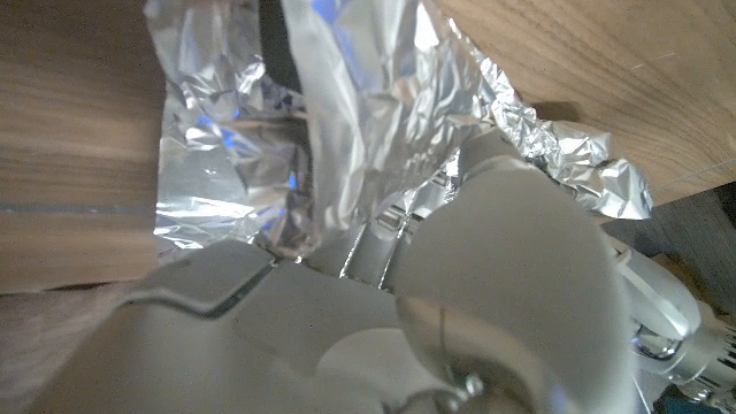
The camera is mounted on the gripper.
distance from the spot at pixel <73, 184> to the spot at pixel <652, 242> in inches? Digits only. 87.0
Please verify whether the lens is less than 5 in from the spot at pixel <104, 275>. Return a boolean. False
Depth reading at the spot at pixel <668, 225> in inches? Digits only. 55.8
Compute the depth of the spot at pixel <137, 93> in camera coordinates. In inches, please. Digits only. 4.6
